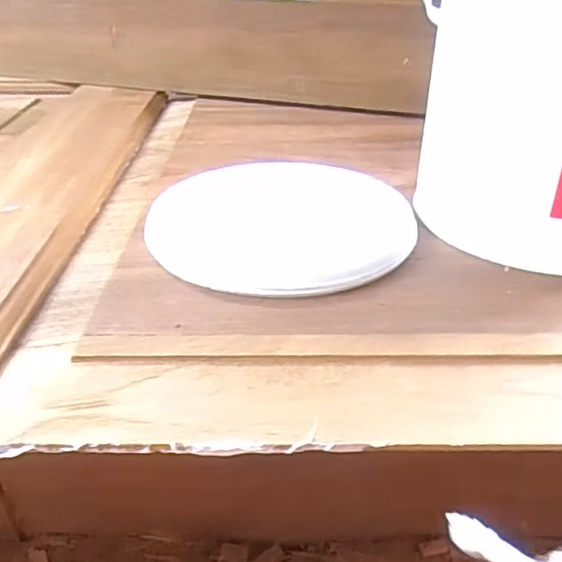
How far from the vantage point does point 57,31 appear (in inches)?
26.96

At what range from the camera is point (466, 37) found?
1.123 ft

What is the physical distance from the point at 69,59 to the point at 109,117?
0.575ft

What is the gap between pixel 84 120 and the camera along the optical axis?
58.8 centimetres

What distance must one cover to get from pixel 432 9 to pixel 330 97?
27.9cm

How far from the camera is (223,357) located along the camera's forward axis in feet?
0.92

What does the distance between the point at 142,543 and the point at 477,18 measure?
32.78 inches

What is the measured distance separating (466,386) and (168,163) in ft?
1.08

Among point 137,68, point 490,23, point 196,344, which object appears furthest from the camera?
point 137,68

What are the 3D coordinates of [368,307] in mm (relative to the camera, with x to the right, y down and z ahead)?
(47, 14, 311)

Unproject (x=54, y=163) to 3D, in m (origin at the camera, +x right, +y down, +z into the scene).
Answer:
(-0.191, -0.099, 0.490)

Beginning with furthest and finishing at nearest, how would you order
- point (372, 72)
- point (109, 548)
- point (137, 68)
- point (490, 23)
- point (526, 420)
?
point (109, 548), point (137, 68), point (372, 72), point (490, 23), point (526, 420)

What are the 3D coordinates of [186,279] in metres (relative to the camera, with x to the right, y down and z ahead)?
(-0.054, -0.001, 0.334)

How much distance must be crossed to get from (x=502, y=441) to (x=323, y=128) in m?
0.41

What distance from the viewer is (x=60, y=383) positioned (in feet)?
0.88

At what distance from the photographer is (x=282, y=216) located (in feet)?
1.27

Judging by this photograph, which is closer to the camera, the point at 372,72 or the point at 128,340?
the point at 128,340

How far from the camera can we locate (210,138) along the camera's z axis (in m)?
0.55

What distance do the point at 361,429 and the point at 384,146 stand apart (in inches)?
13.03

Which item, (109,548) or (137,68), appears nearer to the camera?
(137,68)

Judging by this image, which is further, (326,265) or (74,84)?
(74,84)

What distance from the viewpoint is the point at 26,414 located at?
255 mm

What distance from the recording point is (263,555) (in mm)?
885
